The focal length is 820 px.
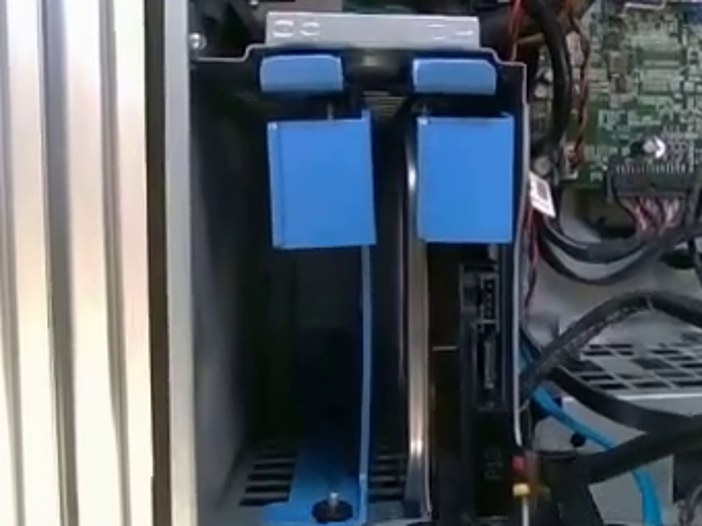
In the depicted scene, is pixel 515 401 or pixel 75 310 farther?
pixel 75 310

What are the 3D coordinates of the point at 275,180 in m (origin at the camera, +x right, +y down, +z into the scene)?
(-0.015, -0.017, 0.168)

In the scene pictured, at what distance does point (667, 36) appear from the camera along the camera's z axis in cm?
30.0

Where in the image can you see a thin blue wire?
(581,428)

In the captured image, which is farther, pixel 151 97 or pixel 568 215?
pixel 568 215

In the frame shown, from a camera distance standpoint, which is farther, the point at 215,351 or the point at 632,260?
the point at 632,260

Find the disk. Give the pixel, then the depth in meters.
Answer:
[465,333], 0.176 meters

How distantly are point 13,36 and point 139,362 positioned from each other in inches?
5.14

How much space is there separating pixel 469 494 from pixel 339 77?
0.305 feet

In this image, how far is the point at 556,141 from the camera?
0.247 m

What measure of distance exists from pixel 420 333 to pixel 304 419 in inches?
5.17

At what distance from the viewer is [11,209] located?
0.319 meters

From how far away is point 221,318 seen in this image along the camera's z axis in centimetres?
20.3

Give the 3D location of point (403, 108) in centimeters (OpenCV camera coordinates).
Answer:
(1.2, -3.4, 17.6)

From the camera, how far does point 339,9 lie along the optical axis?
0.218 m

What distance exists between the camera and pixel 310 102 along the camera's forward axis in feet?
0.558

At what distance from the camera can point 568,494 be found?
131 mm

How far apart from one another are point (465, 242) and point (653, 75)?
6.72 inches

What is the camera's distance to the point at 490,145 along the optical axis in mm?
167
